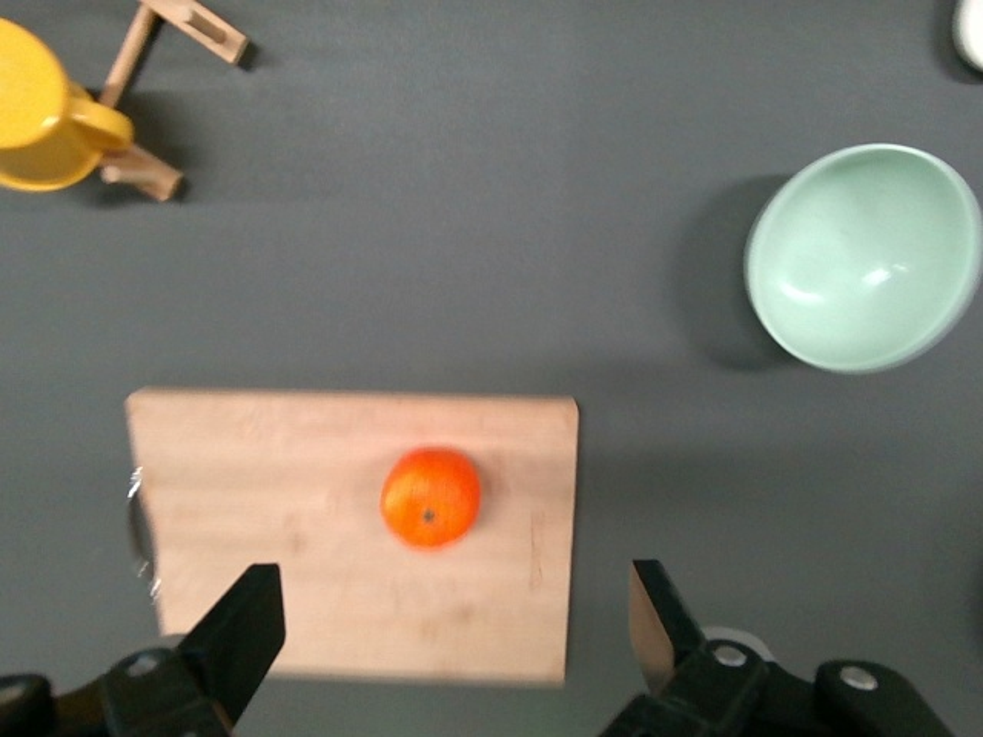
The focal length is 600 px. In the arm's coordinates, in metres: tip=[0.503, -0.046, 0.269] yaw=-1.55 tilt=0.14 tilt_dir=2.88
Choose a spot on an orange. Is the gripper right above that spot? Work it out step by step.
Orange: at (432, 490)
Spot straight below the gripper: (497, 374)
Gap right in the picture: about -0.041 m
Gap up in the picture: about -0.064 m
Picture right, in the arm's axes = (cos(yaw), sin(yaw)) = (cos(-1.55), sin(-1.55)) = (0.021, -1.000)
Picture up, in the arm's axes = (-sin(yaw), cos(yaw)) = (1.000, 0.021)
Move = gap right * picture right + gap up * picture up = -0.041 * (0.021, -1.000) + (-0.064) * (1.000, 0.021) = (-0.065, 0.040) m
Goal = tip + move = (0.503, -0.046) + (-0.065, 0.040) = (0.438, -0.006) m
Length of the move = sqrt((-0.065)^2 + 0.040^2) = 0.076 m
Lined up (within 0.02 m)? 0.076 >= 0.02, so no
